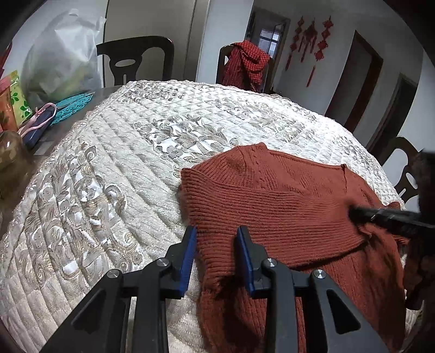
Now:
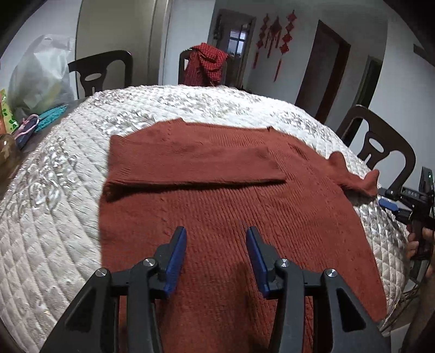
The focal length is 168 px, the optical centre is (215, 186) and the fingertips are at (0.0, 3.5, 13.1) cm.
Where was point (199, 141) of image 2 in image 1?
[294, 187]
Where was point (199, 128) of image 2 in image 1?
[286, 162]
